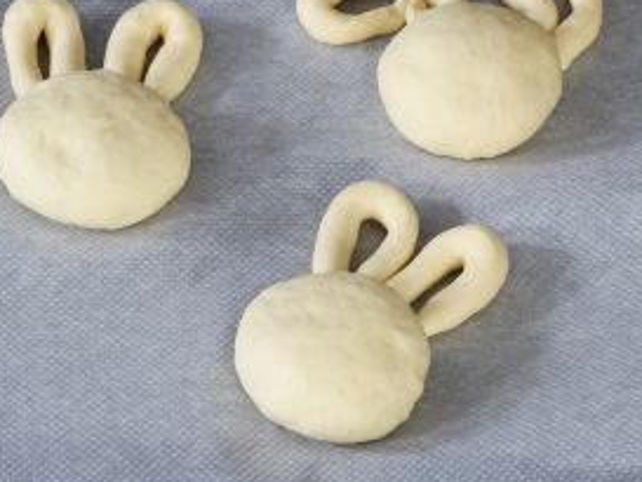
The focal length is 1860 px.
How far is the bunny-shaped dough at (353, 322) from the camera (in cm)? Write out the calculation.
Opposite edges: (466, 223), (310, 440)
Actual size: about 13.6 cm
Size in the image = sqrt((466 - 310)^2 + (440 - 223)^2) = 267 px
Depth = focal length * actual size / size in the image = 1860 * 13.6 / 267 = 94.7 cm
